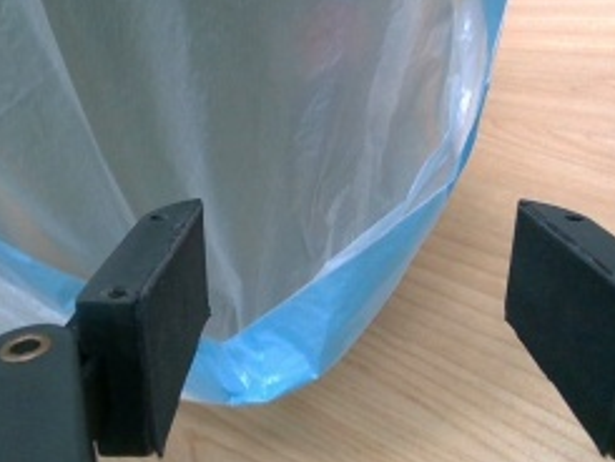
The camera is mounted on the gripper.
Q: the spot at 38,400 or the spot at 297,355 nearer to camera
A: The spot at 38,400
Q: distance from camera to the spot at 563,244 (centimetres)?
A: 8.8 centimetres
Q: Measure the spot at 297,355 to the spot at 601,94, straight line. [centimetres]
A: 24.7 centimetres
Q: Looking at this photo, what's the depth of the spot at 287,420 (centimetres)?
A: 18.9 centimetres
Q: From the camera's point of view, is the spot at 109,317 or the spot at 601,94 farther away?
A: The spot at 601,94
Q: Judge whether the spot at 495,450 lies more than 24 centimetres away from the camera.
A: No
